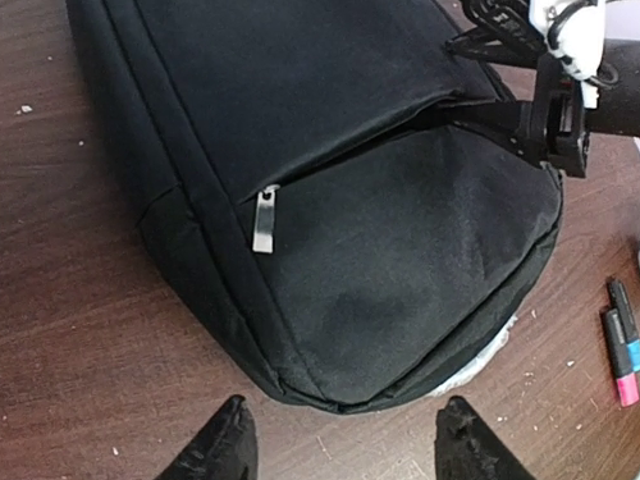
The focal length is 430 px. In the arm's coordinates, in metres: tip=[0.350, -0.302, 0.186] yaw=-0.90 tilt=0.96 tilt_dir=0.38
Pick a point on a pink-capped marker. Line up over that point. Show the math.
Pink-capped marker: at (615, 332)
Going straight down, the gripper lands at: (238, 401)
Error right in the picture ≈ 0.372 m
Error up in the picture ≈ 0.048 m
Picture right, in the arm's axes = (cos(yaw), sin(yaw)) = (cos(-0.90), sin(-0.90)) = (0.622, -0.783)
Picture up, in the arm's axes = (-sin(yaw), cos(yaw)) = (0.783, 0.622)
Move = error right · picture right + error up · picture up = 0.372 · (0.622, -0.783) + 0.048 · (0.783, 0.622) = (0.269, -0.261) m
Goal = tip + move = (0.350, -0.302) + (0.269, -0.261) = (0.619, -0.563) m
Distance to move = √(0.269² + (-0.261)²) = 0.375 m
Lined up to begin with (within 0.02 m)? 0.375 ≥ 0.02, so no
